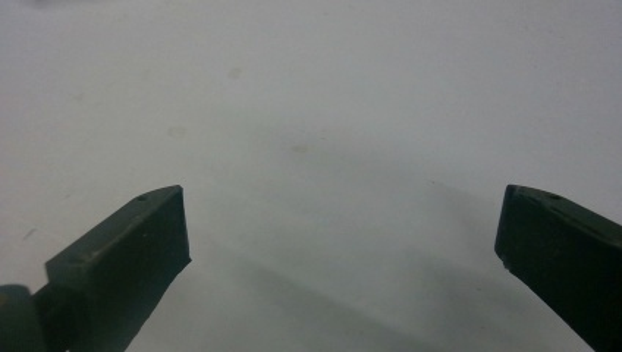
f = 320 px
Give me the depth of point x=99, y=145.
approx. 14.6 cm
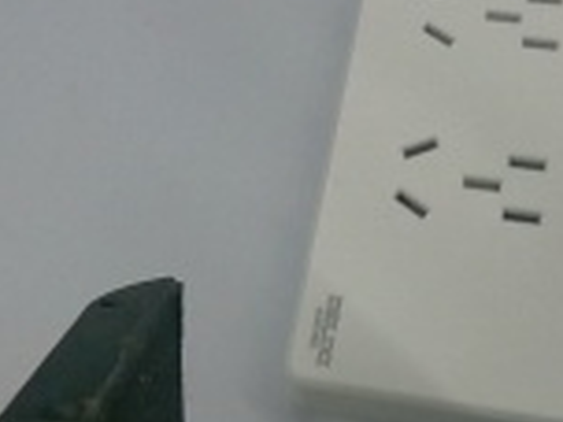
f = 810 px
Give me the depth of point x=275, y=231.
approx. 20.2 cm
